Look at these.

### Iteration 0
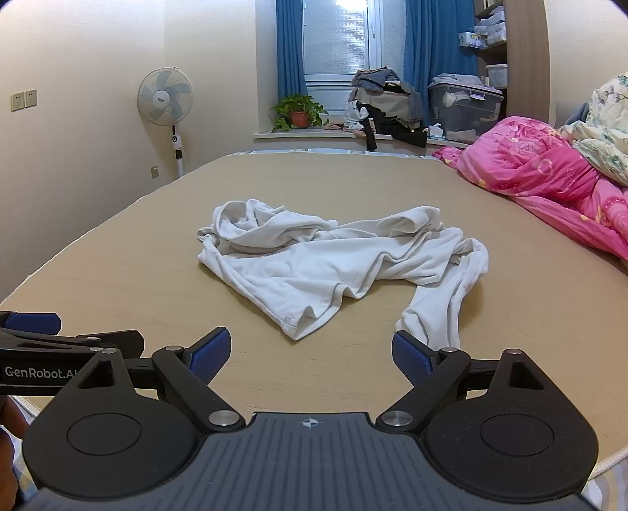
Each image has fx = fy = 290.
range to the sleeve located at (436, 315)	28cm
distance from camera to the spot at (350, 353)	31cm
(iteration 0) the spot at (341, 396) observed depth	26cm

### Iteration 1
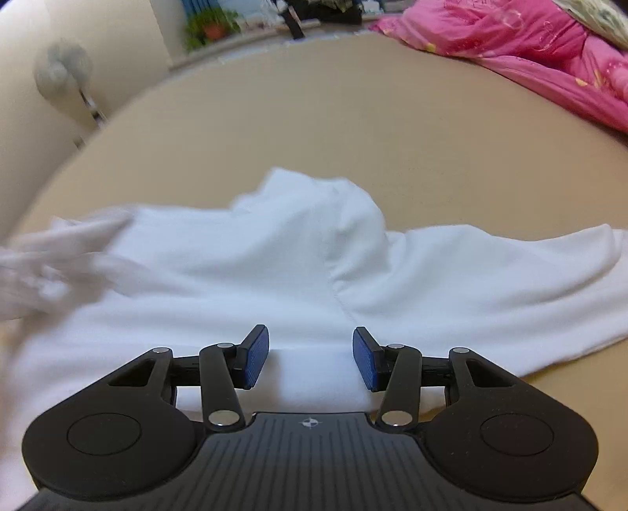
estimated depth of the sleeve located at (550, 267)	15cm

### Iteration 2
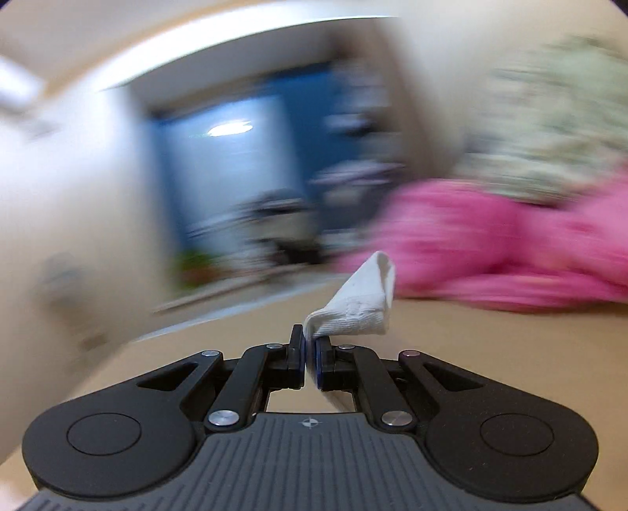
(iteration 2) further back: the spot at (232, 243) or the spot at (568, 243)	The spot at (232, 243)
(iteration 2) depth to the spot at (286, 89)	231cm
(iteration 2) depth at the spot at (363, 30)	171cm
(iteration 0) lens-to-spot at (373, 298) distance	39cm
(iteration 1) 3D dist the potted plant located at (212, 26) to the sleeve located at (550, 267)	226cm
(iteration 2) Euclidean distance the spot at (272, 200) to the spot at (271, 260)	48cm
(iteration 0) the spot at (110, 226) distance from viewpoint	68cm
